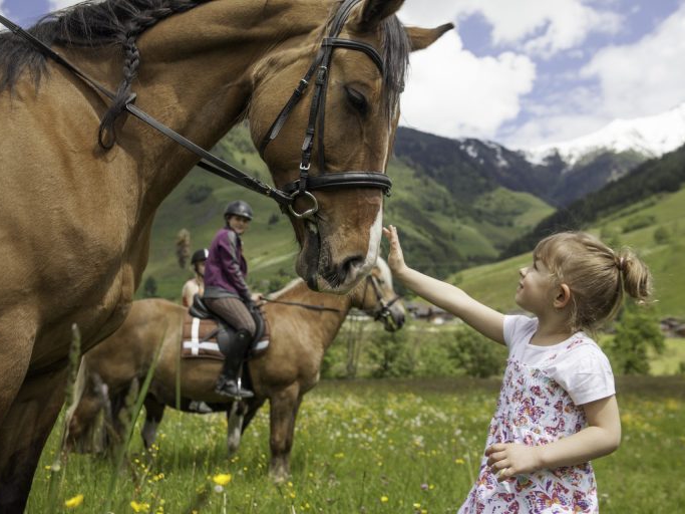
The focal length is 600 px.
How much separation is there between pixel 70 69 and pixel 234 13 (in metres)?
0.87

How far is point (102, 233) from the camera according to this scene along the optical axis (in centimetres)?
256

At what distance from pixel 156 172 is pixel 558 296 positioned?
2074 millimetres

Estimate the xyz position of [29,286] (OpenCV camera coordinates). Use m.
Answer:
(-1.22, 0.12, 2.38)

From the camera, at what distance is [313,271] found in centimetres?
293

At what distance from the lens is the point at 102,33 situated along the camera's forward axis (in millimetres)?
3016

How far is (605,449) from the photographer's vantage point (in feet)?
8.62

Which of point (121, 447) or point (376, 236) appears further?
point (376, 236)

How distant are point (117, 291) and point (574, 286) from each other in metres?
2.19

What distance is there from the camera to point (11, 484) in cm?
304

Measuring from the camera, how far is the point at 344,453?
26.9 feet

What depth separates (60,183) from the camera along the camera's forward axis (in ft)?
8.21

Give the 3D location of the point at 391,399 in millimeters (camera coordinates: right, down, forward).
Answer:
(1701, 4908, 20763)

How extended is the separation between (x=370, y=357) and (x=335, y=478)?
61547mm

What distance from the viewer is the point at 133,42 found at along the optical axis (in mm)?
2979

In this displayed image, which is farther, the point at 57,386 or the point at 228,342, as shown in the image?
the point at 228,342

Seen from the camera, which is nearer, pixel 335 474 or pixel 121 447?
pixel 121 447

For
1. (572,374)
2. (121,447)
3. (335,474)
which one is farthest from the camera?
(335,474)

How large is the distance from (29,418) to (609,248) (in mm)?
3012

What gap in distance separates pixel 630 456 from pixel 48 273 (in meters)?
11.1

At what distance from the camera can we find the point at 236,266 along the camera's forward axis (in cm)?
797

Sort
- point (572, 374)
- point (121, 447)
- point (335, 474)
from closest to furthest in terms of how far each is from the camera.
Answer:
point (121, 447)
point (572, 374)
point (335, 474)

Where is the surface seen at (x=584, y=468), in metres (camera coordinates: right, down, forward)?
(1.15, 1.00, 2.82)
